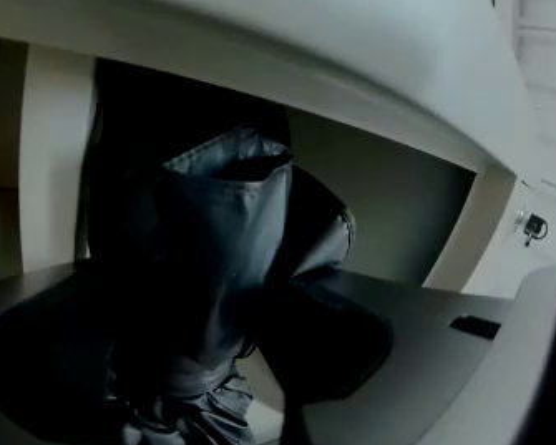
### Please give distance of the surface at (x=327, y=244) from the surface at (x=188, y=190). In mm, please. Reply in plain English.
The Euclidean distance from the surface at (x=327, y=244) to the surface at (x=188, y=190) measures 48mm.

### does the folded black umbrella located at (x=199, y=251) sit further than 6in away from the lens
No

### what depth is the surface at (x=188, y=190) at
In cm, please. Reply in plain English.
The surface at (x=188, y=190) has a depth from the camera of 5.8cm.

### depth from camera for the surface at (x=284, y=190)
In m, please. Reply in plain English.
The z-distance from the camera to the surface at (x=284, y=190) is 0.075m.

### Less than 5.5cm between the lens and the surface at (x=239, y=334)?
No

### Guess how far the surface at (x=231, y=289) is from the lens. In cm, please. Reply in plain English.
The distance between the lens and the surface at (x=231, y=289) is 7.5cm.

